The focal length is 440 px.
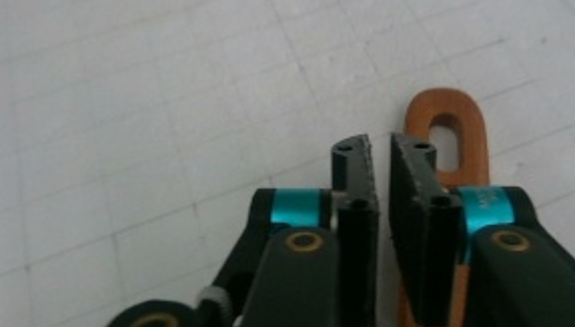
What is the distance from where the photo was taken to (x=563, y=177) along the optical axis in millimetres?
124

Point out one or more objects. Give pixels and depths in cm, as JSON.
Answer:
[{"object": "wooden utensil handle", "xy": [447, 103], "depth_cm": 13.0}]

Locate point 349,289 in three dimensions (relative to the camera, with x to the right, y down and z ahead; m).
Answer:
(0.011, 0.021, 0.073)

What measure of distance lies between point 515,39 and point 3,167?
0.177 metres

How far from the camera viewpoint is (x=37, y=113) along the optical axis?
0.154 meters

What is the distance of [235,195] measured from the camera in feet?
0.437

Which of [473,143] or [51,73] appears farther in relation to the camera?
[51,73]

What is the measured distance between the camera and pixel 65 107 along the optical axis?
154 millimetres

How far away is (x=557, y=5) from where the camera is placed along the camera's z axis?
0.153 meters

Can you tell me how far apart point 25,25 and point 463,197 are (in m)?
0.173

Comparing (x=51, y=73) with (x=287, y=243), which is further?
(x=51, y=73)

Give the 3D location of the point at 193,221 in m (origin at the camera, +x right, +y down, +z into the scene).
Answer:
(-0.027, 0.017, 0.131)

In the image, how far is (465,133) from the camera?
12.5 centimetres

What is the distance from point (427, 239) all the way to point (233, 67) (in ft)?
0.345

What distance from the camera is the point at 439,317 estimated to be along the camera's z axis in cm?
7.3

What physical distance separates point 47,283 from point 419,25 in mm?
145

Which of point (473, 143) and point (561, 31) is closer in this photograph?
point (473, 143)

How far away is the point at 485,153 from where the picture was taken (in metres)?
0.123
